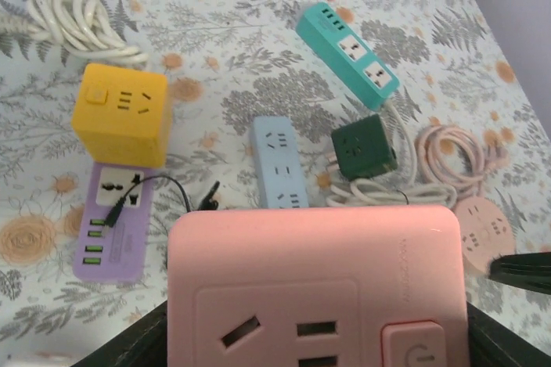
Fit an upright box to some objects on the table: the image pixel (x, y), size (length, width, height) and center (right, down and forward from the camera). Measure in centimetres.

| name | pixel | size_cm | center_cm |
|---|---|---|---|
| teal power strip | [319, 26] | [15.7, 5.3, 3.1] | [9.6, -17.0, 45.7] |

